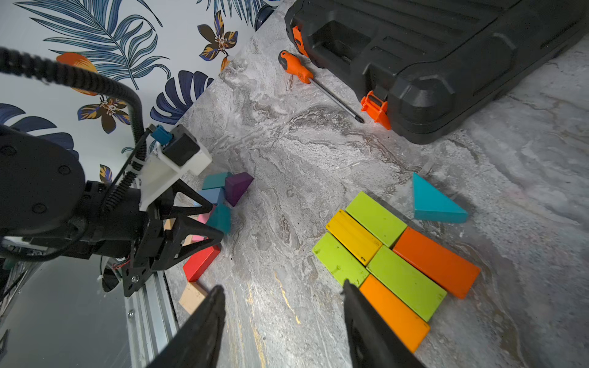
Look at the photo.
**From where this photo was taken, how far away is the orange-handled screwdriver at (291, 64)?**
411 millimetres

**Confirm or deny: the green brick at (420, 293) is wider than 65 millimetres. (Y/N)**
N

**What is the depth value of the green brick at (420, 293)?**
186 millimetres

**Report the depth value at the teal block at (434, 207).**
196 millimetres

